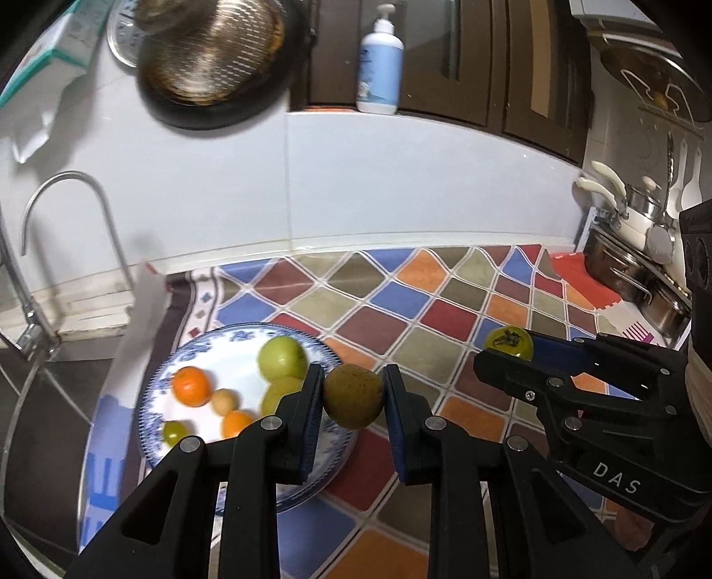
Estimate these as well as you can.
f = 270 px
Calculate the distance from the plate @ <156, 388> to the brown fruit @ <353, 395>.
Straight line: 9.8 inches.
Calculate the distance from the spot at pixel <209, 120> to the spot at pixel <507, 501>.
Straight line: 15.8 inches.
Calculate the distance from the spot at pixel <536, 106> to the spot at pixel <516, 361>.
Straight line: 25.0 inches.
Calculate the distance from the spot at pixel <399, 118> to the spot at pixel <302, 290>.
Straight line: 11.4 inches.
